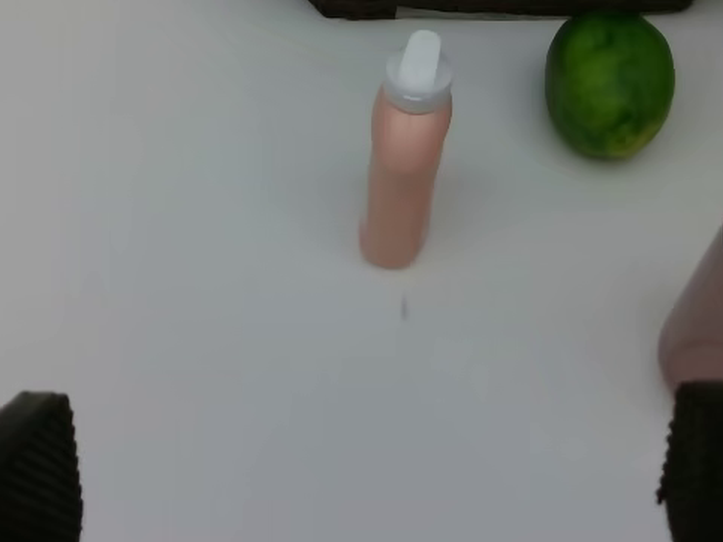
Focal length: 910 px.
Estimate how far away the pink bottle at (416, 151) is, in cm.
37.7
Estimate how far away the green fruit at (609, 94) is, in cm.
46.1
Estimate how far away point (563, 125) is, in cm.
46.2
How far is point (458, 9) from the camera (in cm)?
53.4
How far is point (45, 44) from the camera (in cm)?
50.5
